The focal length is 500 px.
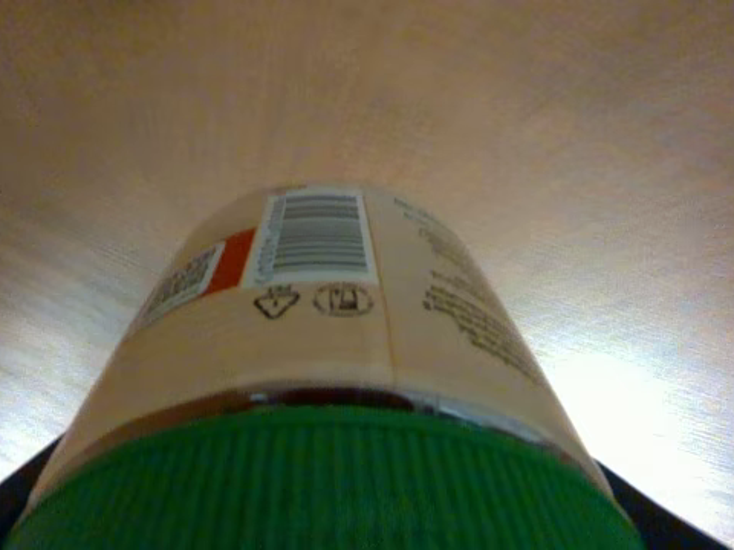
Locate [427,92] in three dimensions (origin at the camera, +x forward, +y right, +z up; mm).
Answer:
(174, 21, 63)

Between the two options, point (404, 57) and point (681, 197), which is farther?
point (681, 197)

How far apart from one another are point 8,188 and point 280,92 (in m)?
0.113

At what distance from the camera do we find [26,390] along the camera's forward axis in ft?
0.734

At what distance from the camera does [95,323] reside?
0.687 feet

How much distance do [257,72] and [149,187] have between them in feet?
0.198

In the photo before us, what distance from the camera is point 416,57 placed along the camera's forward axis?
0.554 feet

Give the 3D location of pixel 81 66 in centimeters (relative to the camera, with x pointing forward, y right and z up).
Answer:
(16.6, -9.9, 7.3)

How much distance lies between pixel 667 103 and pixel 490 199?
6.7cm

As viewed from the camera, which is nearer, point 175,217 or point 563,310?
point 175,217

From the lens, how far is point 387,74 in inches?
6.73

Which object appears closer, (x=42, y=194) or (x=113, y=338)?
(x=42, y=194)

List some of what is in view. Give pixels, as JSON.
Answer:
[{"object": "beige barcode label", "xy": [321, 330]}]

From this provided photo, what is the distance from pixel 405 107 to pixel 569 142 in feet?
0.199

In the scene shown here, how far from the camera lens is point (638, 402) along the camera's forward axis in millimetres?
234

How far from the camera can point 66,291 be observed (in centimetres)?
20.3

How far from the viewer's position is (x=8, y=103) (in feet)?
0.558

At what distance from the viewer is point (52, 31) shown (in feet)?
0.528
